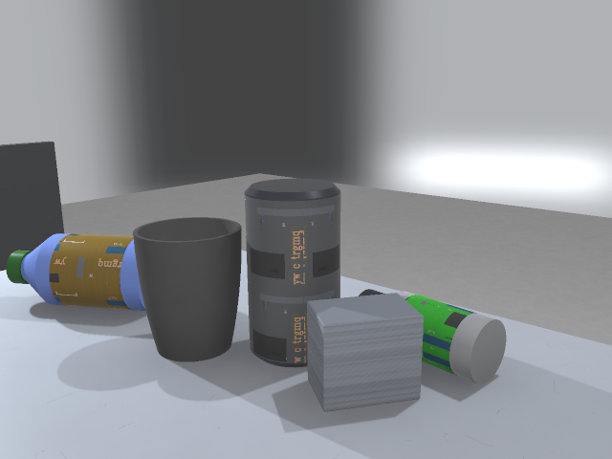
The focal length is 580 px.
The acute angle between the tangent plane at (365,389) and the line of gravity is 0 deg.
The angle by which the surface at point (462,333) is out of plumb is 43 deg.
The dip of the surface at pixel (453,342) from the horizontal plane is 68 deg.
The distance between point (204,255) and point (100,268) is 14 centimetres.
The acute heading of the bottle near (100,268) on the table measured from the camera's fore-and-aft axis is 79 deg.
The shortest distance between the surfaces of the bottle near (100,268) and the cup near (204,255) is 3 centimetres.
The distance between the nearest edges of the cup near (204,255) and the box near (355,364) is 6 centimetres.
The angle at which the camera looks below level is 14 deg.
